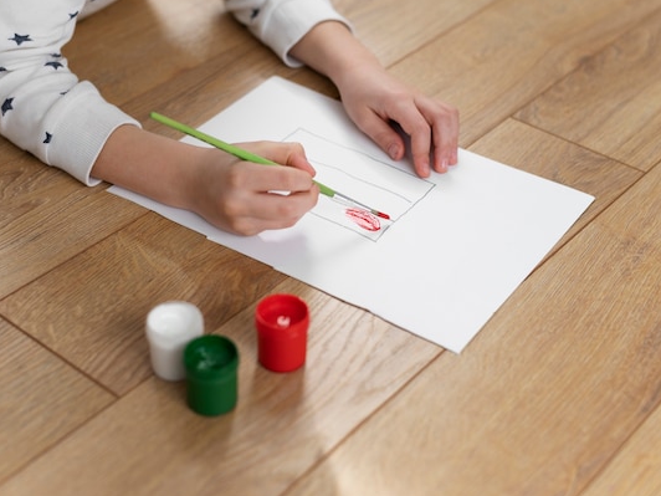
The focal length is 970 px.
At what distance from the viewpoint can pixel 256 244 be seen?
38.8 inches

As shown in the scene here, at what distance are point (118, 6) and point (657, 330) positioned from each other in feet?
2.88

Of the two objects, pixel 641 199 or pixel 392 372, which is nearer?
pixel 392 372

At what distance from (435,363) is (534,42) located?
65cm

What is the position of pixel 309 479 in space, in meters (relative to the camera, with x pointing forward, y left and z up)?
(0.77, 0.02, -0.18)

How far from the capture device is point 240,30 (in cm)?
135

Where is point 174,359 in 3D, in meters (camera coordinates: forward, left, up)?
(0.82, 0.13, -0.09)

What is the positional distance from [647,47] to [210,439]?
2.95 ft

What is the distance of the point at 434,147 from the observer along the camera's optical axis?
3.64 ft

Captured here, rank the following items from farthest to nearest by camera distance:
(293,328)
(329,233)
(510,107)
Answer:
(510,107) > (329,233) > (293,328)

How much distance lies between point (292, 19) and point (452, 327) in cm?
54

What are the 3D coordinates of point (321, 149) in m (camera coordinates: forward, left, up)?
(1.11, 0.01, 0.11)

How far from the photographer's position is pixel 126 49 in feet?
4.26

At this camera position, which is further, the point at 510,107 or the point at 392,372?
the point at 510,107

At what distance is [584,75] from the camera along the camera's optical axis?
1299 millimetres

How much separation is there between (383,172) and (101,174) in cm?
31

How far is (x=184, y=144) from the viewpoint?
1023 mm

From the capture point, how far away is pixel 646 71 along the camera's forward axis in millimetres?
1315

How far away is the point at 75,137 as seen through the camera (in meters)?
1.04

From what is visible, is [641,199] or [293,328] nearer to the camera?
[293,328]

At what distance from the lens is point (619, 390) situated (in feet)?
2.83

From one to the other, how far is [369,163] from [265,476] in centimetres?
44

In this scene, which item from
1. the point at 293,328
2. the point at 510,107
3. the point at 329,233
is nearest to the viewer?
the point at 293,328
